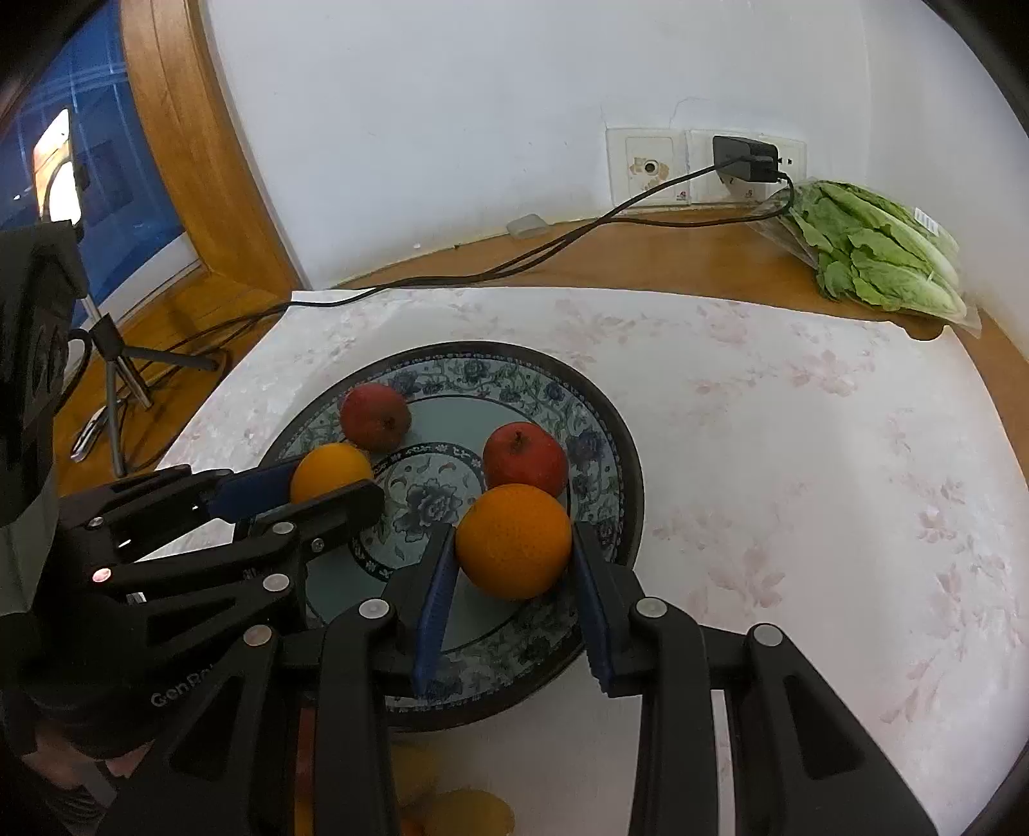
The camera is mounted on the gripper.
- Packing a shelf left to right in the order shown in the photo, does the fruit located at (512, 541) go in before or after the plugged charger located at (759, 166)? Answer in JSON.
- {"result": "before"}
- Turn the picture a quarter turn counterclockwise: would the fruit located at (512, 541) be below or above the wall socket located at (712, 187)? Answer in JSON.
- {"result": "below"}
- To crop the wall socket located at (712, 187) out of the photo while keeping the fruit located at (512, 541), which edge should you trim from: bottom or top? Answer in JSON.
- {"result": "top"}
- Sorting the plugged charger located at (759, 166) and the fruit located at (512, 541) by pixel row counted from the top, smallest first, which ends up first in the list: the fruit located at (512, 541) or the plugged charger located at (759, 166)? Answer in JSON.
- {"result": "the plugged charger"}
